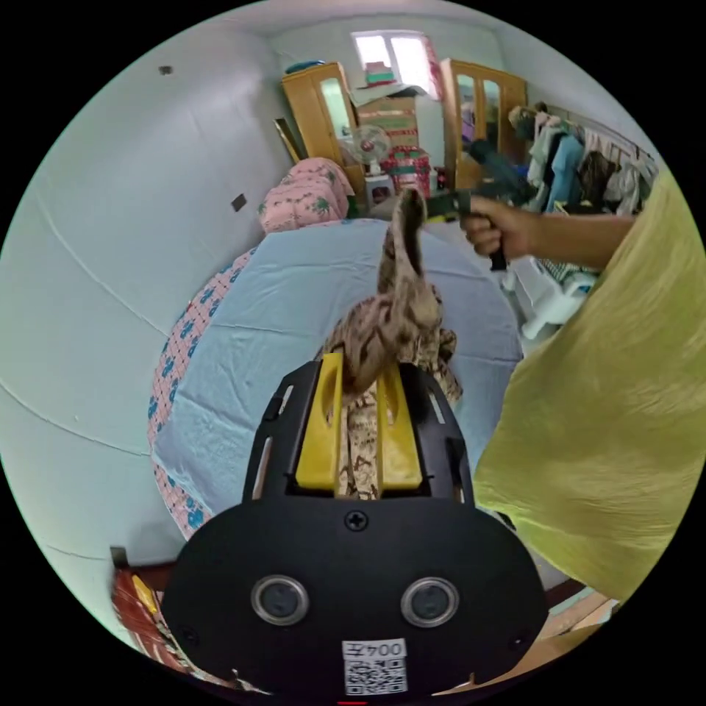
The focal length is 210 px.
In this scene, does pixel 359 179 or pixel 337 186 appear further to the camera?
pixel 359 179

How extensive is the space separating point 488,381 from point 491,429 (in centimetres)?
12.7

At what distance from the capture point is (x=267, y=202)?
4.906ft

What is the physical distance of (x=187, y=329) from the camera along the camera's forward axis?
0.904 meters

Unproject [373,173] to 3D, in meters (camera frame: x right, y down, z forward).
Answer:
(0.244, -2.497, 2.132)

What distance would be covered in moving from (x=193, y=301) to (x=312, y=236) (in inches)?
32.51

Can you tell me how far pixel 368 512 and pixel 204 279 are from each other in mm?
1649

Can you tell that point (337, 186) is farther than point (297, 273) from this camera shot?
Yes

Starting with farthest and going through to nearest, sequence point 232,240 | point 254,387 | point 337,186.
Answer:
point 337,186 > point 232,240 > point 254,387

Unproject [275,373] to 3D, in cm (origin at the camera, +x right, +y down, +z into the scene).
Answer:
(-25.7, 5.0, 64.1)

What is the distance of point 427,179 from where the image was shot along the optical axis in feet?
8.012

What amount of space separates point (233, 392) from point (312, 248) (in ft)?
2.375

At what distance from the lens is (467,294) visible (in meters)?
0.616

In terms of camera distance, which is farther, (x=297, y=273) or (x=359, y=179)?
(x=359, y=179)

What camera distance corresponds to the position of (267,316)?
0.764m

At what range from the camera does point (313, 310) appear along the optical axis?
2.359 feet

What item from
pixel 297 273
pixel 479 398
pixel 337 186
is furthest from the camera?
pixel 337 186

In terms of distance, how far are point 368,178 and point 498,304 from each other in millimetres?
2724

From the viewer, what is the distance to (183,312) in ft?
3.283

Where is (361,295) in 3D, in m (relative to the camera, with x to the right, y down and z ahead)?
(0.022, -0.219, 0.701)

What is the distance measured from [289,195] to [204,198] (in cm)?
74.7

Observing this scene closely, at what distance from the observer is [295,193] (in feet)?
4.771

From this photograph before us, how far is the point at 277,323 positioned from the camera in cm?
73.4
